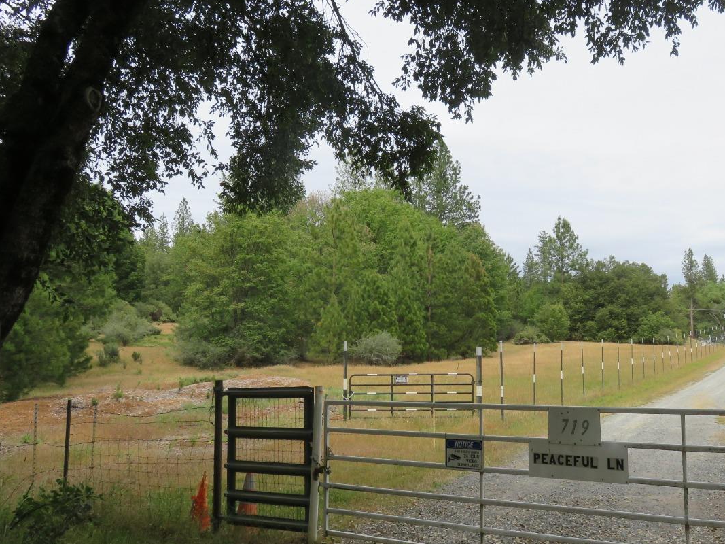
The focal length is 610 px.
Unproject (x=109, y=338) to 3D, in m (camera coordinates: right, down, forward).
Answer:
(-16.03, 4.25, 40.85)

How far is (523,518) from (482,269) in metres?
41.1

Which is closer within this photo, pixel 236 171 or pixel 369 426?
pixel 236 171

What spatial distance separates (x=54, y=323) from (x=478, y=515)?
23223 millimetres

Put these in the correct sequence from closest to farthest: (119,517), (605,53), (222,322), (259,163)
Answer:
1. (119,517)
2. (605,53)
3. (259,163)
4. (222,322)

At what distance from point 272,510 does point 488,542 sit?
7.79ft

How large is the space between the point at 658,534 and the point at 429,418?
35.9ft

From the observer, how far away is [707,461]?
10.4m

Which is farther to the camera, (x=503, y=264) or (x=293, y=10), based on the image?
(x=503, y=264)

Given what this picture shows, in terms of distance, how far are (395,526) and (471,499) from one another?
1830mm

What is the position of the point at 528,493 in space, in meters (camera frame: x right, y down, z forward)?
(2.21, 2.93, 7.91)

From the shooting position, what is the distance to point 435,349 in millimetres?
45756

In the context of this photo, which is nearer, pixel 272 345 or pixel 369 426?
pixel 369 426

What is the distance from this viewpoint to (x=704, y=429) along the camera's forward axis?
1469 cm

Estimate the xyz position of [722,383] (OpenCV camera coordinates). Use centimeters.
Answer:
(1816, 564, 2934)

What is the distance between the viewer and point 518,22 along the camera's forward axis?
7395 millimetres

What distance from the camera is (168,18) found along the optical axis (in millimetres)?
7247

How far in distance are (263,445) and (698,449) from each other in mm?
9553

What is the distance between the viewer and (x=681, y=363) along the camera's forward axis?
43.3 meters

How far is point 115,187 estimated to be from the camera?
809 centimetres

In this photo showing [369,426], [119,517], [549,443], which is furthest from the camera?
[369,426]

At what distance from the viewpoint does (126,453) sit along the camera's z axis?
1203 centimetres

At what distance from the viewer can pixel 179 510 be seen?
21.9ft
